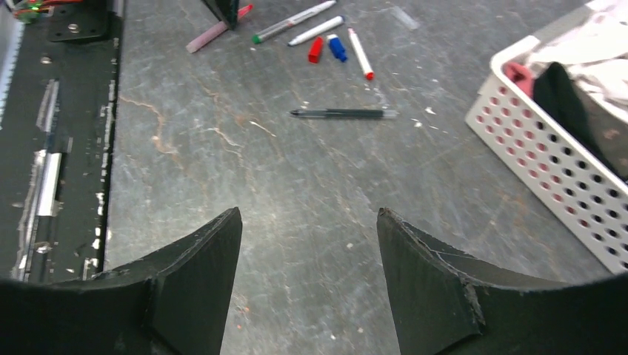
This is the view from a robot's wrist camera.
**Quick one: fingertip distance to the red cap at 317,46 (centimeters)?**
29.6 cm

